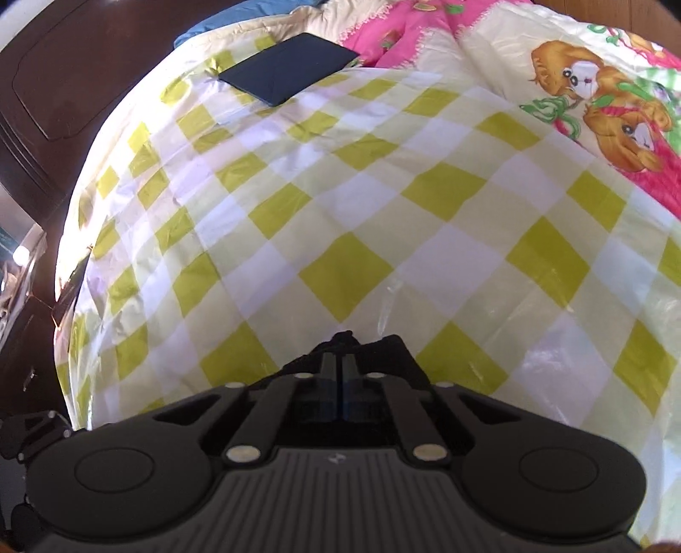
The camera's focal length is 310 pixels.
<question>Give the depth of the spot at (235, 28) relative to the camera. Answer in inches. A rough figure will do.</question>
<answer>17</answer>
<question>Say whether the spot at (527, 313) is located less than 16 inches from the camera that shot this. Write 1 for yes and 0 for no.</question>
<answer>1</answer>
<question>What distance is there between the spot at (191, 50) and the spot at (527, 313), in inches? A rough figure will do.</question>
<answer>26</answer>
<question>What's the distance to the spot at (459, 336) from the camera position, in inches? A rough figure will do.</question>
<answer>7</answer>
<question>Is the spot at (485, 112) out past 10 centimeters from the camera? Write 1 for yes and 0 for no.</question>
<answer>1</answer>
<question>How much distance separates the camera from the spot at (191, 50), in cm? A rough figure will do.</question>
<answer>43</answer>
